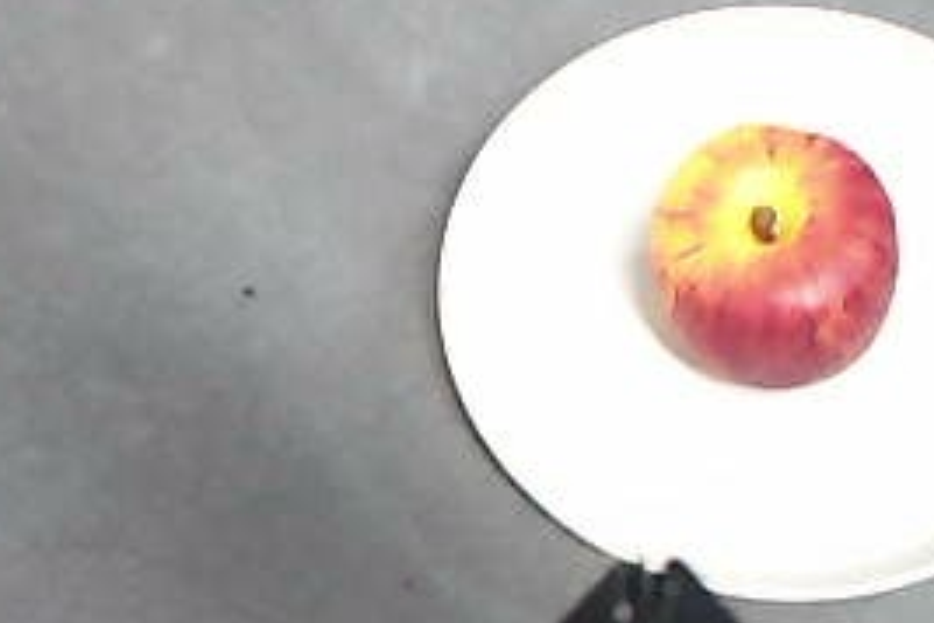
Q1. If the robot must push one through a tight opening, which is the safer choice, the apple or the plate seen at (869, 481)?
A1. the apple

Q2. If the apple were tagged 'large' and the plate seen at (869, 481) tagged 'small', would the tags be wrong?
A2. yes

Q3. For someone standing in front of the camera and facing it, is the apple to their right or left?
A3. left

